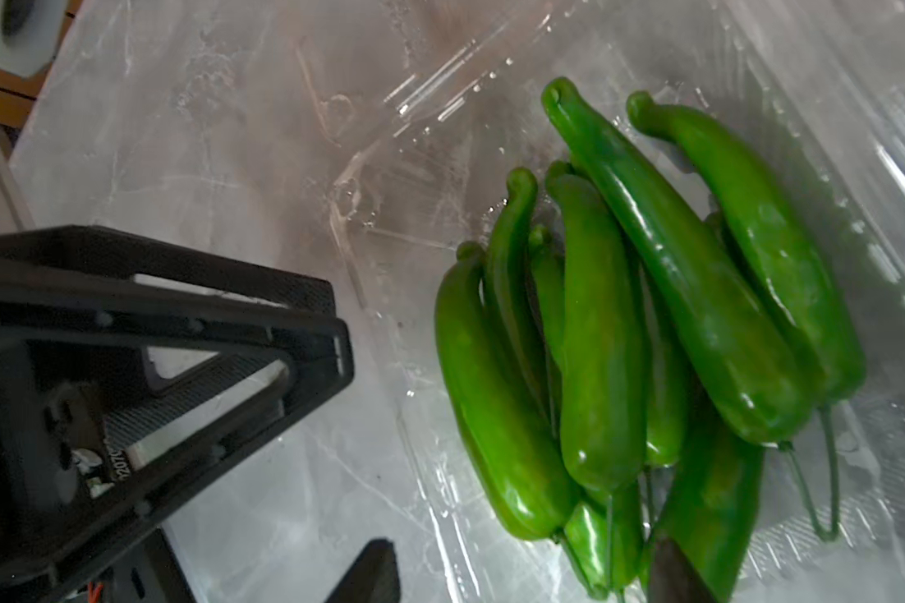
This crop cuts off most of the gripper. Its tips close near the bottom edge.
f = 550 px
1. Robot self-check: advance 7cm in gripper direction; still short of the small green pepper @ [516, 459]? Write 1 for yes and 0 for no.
0
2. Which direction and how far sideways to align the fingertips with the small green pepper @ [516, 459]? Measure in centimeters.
Left by 0.2cm
